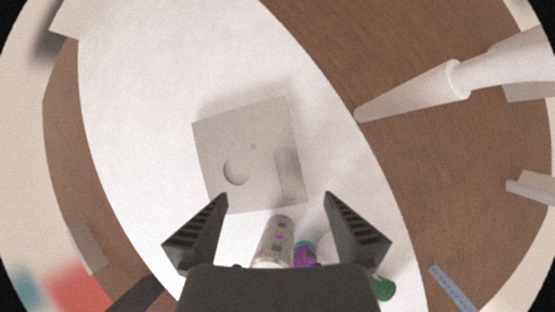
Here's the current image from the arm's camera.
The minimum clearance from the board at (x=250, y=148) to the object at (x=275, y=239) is 1.7 cm.
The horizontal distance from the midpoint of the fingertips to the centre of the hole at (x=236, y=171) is 8.5 cm.
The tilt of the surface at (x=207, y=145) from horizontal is 0 degrees.
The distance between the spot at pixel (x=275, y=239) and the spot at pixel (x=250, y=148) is 14.4 cm.
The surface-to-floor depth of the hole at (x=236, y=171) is 0.9 cm.
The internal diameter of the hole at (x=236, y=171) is 4.9 cm.
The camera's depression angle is 81 degrees.
